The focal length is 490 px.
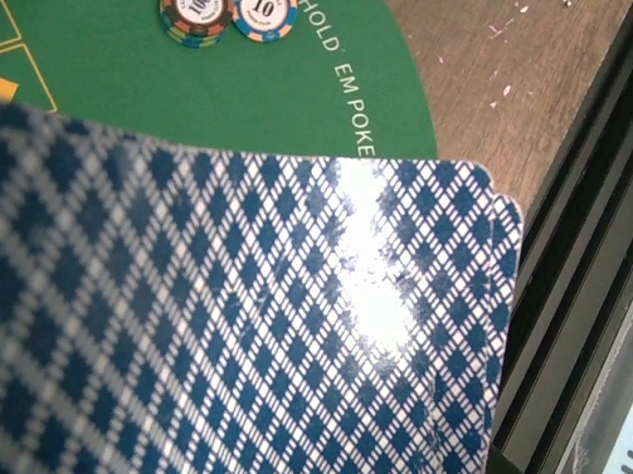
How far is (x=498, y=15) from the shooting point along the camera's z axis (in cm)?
34.6

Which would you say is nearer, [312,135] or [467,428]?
[467,428]

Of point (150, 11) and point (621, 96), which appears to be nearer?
point (150, 11)

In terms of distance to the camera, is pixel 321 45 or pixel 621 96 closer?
pixel 321 45

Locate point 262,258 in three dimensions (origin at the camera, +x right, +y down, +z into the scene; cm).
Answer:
(-0.6, 0.2, 5.6)

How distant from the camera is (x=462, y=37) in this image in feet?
1.11

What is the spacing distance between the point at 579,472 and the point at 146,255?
35.3 cm

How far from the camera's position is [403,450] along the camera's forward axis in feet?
0.20

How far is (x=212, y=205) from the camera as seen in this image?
5.2 cm

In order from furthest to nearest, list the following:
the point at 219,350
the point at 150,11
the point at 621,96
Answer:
the point at 621,96 → the point at 150,11 → the point at 219,350

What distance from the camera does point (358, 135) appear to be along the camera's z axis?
31.2cm

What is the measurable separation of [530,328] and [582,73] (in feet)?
0.62

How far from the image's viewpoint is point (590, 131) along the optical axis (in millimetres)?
357

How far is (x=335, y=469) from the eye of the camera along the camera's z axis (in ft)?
0.20

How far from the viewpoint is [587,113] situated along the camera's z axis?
0.36 metres

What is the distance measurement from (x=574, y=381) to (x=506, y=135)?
17.2cm

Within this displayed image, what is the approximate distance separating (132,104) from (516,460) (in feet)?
1.05

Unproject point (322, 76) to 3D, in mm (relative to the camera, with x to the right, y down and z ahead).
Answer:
(4, -101, 314)

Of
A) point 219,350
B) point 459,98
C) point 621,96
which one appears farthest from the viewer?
point 621,96

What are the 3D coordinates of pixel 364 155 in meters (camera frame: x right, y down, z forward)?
(0.030, -0.051, 0.311)

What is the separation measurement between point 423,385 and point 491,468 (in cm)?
1.8

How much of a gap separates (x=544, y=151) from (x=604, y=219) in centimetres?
6.5

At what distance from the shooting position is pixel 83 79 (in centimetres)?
28.8
